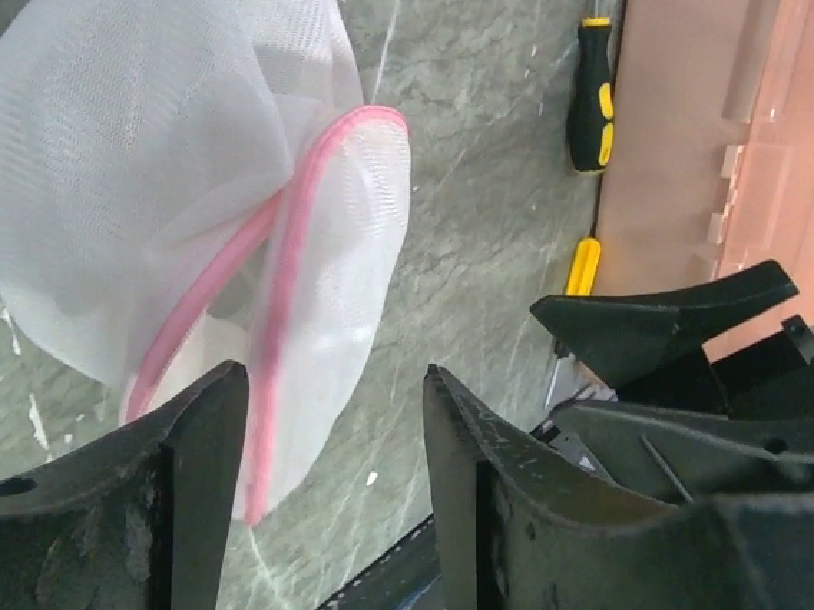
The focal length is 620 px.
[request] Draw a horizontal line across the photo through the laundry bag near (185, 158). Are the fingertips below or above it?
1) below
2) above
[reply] 1
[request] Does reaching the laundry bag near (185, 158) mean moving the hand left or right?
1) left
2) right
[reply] 1
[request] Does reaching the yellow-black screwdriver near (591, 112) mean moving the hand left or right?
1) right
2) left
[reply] 1
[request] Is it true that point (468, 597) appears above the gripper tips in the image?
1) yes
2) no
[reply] 2
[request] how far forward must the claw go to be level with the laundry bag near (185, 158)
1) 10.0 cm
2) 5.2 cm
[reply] 2
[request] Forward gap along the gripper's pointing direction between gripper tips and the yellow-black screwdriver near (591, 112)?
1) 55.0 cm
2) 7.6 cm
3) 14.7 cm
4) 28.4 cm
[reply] 4
